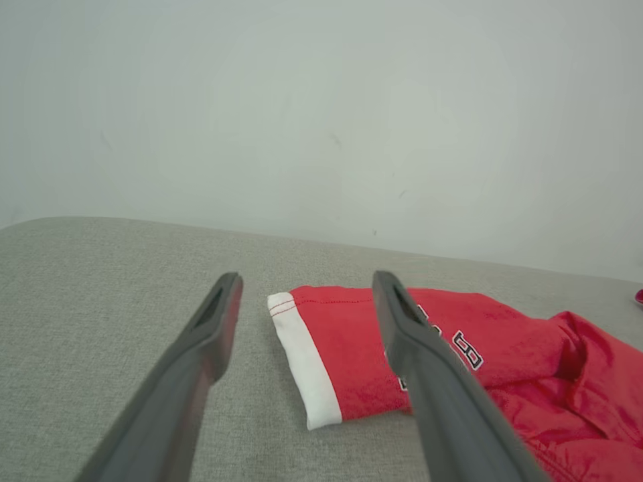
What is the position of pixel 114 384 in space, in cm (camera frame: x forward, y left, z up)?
(19.5, 12.9, -9.0)

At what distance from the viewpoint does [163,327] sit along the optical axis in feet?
0.78

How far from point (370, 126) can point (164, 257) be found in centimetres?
39.4

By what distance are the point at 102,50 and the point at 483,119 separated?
0.62 metres

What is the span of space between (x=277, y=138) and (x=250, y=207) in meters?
0.13

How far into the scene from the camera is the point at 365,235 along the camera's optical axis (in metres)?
0.66

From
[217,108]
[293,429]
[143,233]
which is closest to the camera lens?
[293,429]

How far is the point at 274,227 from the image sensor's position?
24.23 inches

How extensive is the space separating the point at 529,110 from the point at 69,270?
2.355ft

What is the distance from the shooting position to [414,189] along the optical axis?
24.54 inches

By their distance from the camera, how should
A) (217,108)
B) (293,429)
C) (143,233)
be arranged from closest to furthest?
(293,429) < (143,233) < (217,108)

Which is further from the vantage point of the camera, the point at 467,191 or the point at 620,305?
the point at 467,191

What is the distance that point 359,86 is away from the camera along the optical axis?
521 mm

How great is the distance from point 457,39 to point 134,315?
58.1 cm

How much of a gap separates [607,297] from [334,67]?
0.47 metres

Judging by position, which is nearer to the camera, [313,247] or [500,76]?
[313,247]

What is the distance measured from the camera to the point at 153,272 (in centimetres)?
29.7

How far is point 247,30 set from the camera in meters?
0.45

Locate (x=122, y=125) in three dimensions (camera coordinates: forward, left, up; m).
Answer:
(0.488, 0.314, 0.183)

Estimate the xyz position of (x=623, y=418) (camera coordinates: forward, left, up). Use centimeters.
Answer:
(19.6, -17.6, -10.4)

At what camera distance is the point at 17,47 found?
40.6cm

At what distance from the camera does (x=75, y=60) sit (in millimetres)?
432

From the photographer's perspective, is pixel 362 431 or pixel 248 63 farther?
pixel 248 63
